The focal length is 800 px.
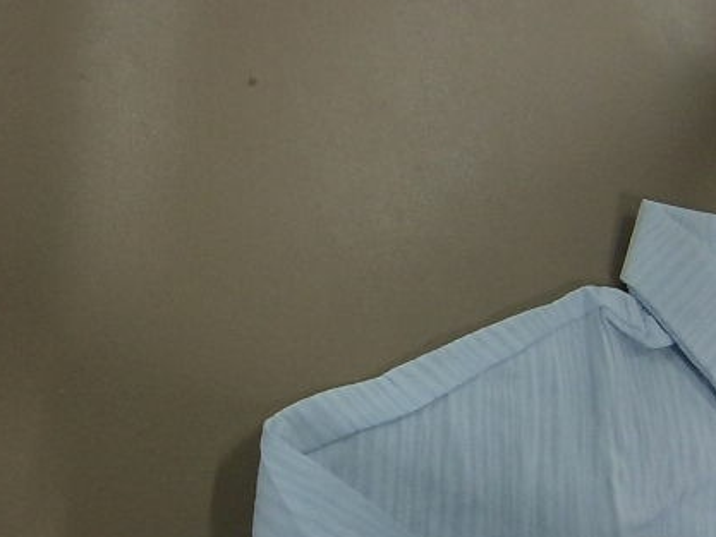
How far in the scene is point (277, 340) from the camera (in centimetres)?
26.4

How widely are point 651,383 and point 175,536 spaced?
7.41 inches

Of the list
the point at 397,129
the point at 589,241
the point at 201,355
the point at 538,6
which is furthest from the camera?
the point at 538,6

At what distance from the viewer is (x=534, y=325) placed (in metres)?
0.305

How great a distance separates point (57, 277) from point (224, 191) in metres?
0.063

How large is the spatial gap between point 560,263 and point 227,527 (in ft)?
0.531

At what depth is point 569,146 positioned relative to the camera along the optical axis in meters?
0.337

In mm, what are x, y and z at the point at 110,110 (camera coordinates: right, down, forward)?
(-84, -53, 262)

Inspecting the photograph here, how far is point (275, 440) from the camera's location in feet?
0.782

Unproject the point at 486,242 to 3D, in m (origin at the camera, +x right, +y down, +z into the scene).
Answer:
(0.048, -0.010, 0.307)

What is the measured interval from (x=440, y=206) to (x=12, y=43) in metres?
0.162

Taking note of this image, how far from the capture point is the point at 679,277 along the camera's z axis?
33.1 cm

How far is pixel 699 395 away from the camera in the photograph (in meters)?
0.326

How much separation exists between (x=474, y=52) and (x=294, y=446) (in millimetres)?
179

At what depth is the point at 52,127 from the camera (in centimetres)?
25.3

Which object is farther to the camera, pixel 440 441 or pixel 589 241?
pixel 589 241

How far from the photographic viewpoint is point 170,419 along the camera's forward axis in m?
0.243

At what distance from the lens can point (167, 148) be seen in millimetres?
266

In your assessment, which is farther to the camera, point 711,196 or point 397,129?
point 711,196

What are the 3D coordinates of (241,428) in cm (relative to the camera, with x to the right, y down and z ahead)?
(-3.7, 5.0, 25.1)

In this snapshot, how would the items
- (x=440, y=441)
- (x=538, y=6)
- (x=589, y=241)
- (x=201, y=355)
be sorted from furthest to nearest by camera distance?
(x=538, y=6), (x=589, y=241), (x=440, y=441), (x=201, y=355)

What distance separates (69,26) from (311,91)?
0.294 feet

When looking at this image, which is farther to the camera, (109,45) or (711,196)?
(711,196)
